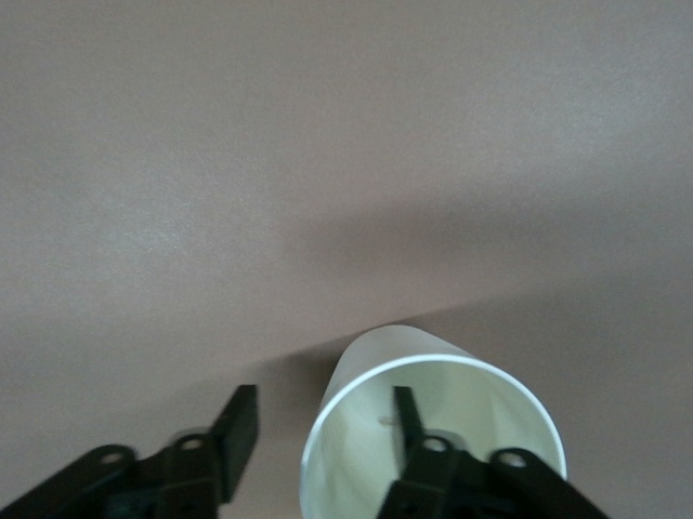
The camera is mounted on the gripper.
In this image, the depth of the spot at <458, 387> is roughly 19.0 centimeters.
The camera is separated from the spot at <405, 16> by 18.8 centimeters.
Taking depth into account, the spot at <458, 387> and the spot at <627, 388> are 8.9 centimeters apart.
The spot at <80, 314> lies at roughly 19.4 centimeters from the camera.
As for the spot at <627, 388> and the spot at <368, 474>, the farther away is the spot at <627, 388>.
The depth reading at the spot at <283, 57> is 18.8 centimeters.
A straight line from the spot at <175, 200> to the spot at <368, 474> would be 14.6 centimeters long.
